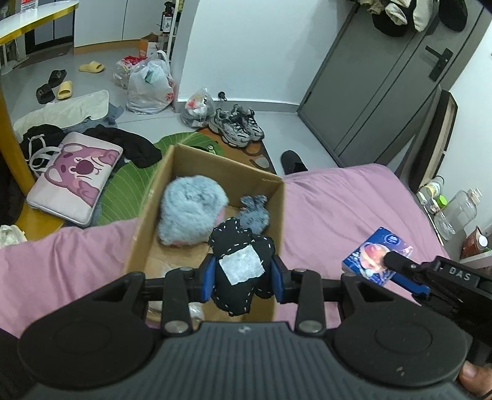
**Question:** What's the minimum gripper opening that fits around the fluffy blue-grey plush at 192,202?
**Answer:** About 0.073 m.

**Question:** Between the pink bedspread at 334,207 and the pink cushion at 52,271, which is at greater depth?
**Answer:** The pink bedspread.

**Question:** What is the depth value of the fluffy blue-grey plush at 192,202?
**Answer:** About 0.265 m.

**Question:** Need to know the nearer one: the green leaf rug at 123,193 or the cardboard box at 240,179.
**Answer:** The cardboard box.

